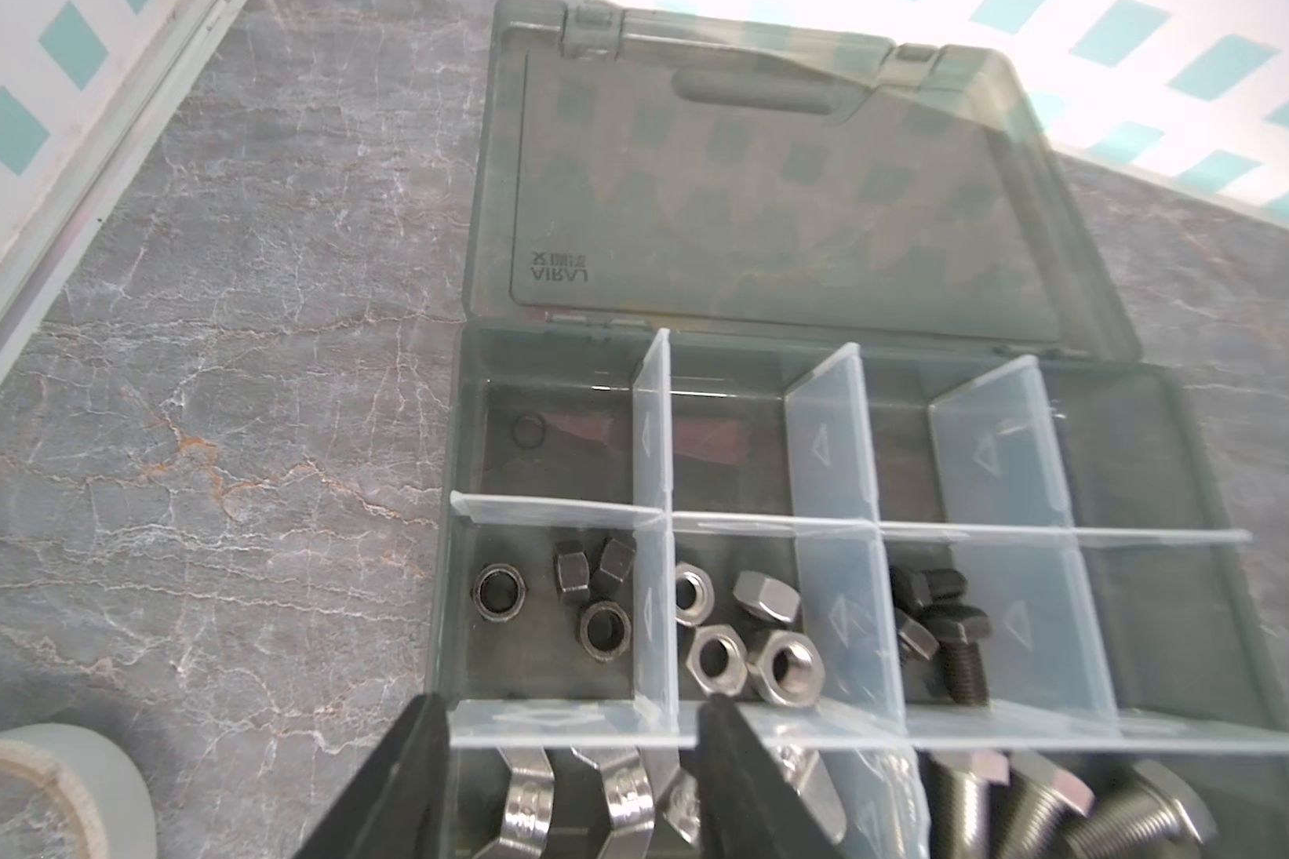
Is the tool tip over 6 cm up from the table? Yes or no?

Yes

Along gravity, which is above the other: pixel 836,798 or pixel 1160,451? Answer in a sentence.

The one that's higher is pixel 1160,451.

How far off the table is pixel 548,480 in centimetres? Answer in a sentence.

Measured up from the table, pixel 548,480 is at 0.0 cm.

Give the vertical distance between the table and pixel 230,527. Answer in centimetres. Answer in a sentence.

Pixel 230,527 is 0.0 cm above the table.

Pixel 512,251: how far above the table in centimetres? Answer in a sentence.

Relative to the table, the height of pixel 512,251 is 2.0 cm.

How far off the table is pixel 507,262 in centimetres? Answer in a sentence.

Measured up from the table, pixel 507,262 is at 2.1 cm.

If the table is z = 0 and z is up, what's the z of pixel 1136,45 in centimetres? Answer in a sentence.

Relative to the table, the height of pixel 1136,45 is 3.6 cm.

